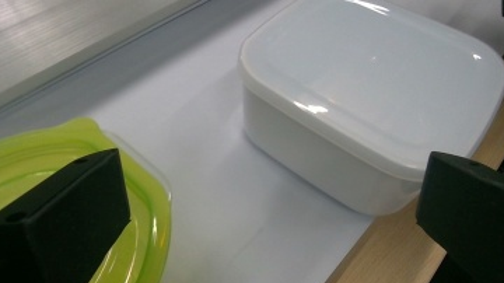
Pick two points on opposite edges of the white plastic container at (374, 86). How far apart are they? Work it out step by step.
Physical size ≈ 12.1 cm
Edges: (243, 45), (471, 150)
Size in the image = √((471 - 243)² + (150 - 45)²) = 251 px
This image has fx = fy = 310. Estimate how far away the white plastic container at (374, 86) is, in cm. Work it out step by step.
Distance = focal length × physical size / size in the image = 310 × 12.1 / 251 = 14.9 cm
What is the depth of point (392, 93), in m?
0.151
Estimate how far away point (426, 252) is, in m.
0.194
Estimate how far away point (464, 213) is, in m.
0.072
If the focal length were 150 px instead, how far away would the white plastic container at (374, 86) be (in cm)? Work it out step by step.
Distance = focal length × physical size / size in the image = 150 × 12.1 / 251 = 7.2 cm
